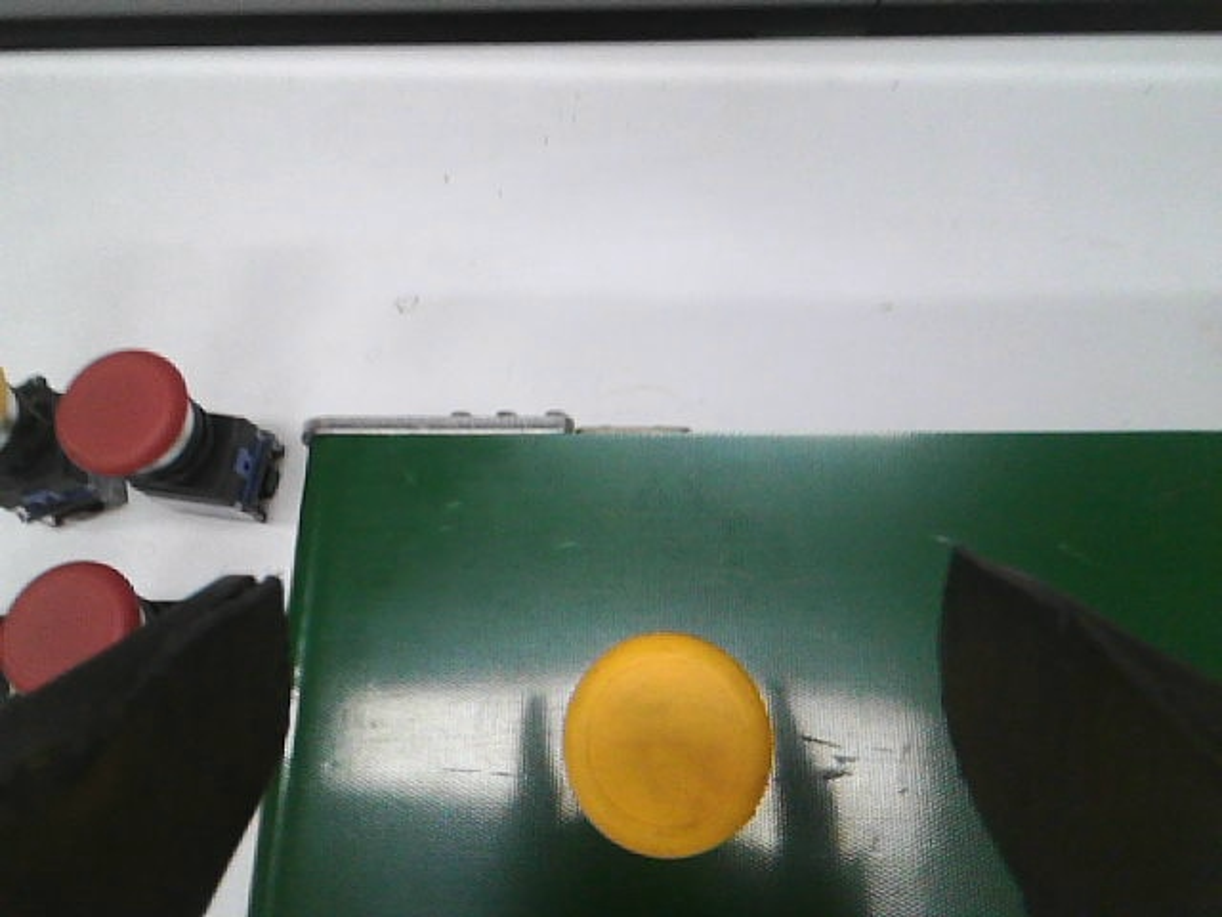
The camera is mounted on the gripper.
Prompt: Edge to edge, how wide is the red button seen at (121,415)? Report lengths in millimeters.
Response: 37 millimeters

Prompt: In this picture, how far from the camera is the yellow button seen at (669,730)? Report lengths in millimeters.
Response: 154 millimeters

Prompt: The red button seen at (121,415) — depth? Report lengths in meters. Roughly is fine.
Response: 0.27 meters

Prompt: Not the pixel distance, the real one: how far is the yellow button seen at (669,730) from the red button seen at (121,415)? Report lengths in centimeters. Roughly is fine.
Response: 19 centimeters

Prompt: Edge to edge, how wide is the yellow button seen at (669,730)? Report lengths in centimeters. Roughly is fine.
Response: 3 centimeters

